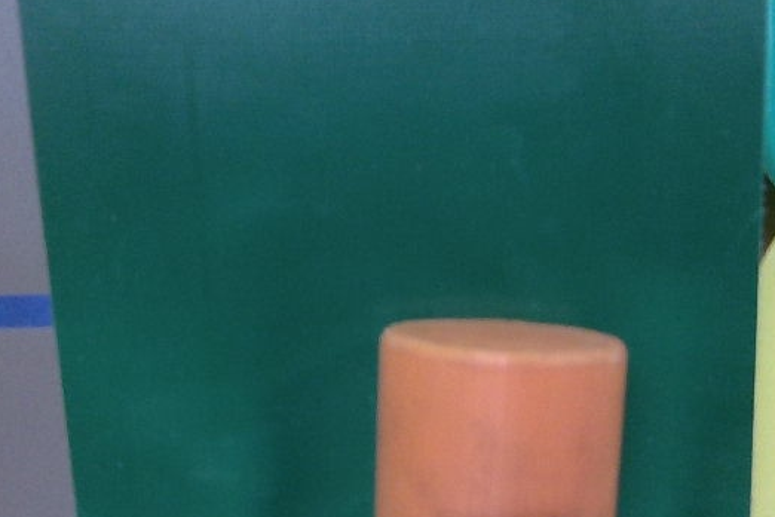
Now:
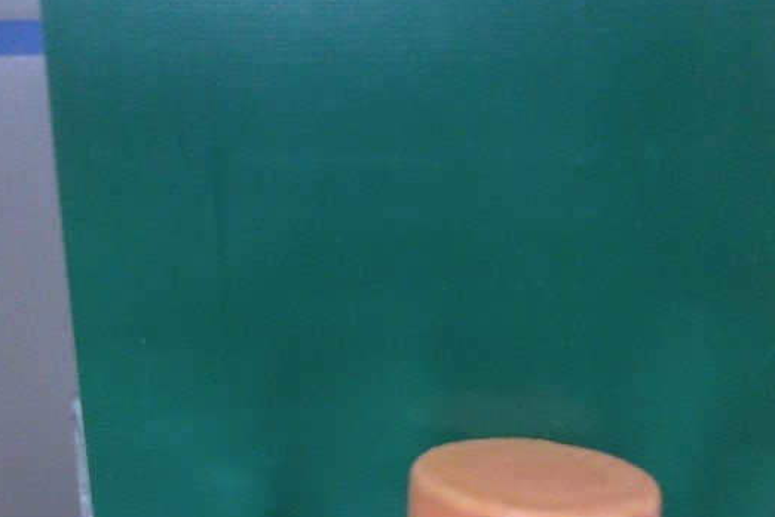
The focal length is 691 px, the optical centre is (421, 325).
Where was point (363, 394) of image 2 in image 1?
out of view
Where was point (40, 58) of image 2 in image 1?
[48, 327]
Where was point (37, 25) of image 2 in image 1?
[45, 297]
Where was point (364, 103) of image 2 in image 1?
[361, 479]
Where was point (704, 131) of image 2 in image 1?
[667, 496]
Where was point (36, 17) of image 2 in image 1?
[43, 289]
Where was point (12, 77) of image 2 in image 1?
[21, 344]
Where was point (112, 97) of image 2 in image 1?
[130, 481]
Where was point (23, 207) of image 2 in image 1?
[33, 460]
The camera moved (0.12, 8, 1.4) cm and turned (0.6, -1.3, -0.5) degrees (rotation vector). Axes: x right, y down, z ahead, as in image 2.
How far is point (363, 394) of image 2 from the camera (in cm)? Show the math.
Same point in image 1: out of view, so can't triangulate
Depth by eye ≈ 14.7 cm
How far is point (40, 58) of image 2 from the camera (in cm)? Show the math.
Same point in image 1: (48, 327)
Lens distortion: small
Corrected for the turn = (48, 327) rotated by (-0.6, 1.3, 0.5) degrees = (68, 331)
Disparity in y = 331 - 58 = 273 px
Pixels from centre = 331 - 325 = 6 px
Depth = (focal length * move down - pixels from centre * move ahead) / disparity = (691 * 8 - 6 * 1.4) / 273 = (5528 - 8.4) / 273 = 5519.6 / 273 = 20.2 cm
